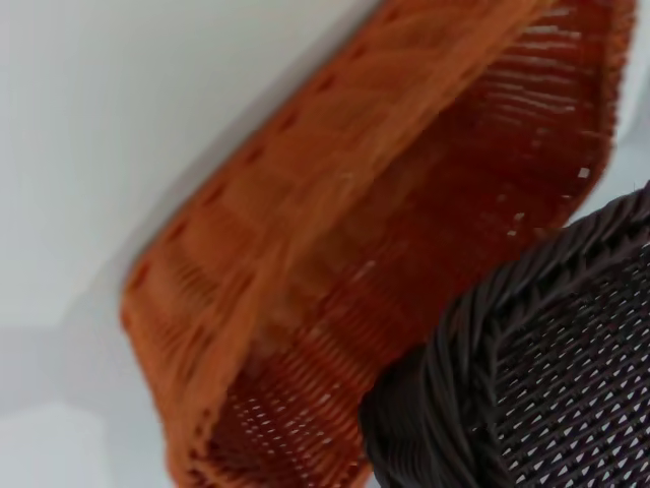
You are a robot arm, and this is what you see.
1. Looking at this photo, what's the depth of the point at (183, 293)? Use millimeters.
approximately 236 mm
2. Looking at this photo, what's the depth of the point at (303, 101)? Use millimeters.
approximately 277 mm
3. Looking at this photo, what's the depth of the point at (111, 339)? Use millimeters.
approximately 290 mm
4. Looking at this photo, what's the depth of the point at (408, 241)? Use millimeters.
approximately 405 mm
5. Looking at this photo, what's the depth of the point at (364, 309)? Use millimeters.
approximately 396 mm
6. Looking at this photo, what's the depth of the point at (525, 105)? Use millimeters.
approximately 373 mm
